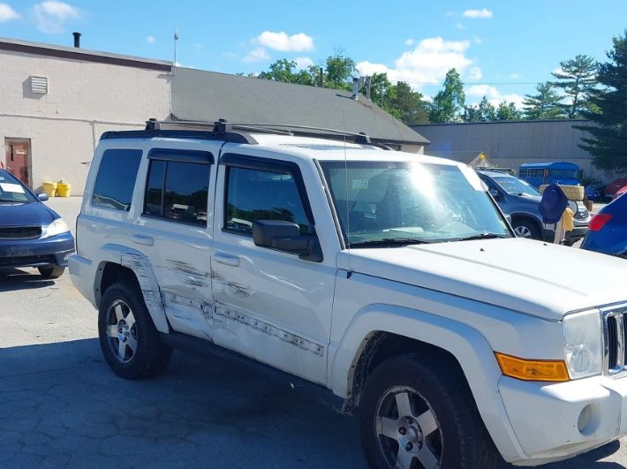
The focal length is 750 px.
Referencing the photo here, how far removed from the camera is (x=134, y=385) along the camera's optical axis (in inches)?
248

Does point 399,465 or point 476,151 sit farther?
point 476,151

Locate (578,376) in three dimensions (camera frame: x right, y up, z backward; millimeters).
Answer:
(1310, -701, -3647)

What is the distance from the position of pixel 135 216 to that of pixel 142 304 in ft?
2.39

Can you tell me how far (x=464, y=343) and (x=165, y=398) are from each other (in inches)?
120

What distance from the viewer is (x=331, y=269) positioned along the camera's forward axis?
4482 mm

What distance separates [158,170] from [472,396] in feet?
11.2

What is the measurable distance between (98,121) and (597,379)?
96.6 ft

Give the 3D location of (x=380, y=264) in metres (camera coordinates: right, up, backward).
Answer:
(0.38, -0.17, -4.24)

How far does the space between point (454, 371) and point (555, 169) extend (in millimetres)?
49304

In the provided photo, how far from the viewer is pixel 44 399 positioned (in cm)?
590

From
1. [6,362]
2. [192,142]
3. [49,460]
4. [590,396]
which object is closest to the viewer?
[590,396]

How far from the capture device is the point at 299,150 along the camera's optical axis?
507cm

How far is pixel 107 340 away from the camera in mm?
6632

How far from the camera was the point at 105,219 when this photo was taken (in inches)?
264

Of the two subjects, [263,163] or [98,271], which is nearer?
[263,163]

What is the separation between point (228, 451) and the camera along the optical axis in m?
4.92

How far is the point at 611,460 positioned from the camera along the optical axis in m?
4.85

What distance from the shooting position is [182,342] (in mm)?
5804

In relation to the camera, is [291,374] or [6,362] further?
[6,362]

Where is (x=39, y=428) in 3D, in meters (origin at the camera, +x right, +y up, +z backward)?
(-1.91, -1.36, -5.27)

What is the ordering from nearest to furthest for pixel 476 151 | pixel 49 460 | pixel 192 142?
pixel 49 460
pixel 192 142
pixel 476 151

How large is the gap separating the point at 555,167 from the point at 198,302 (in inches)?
1895
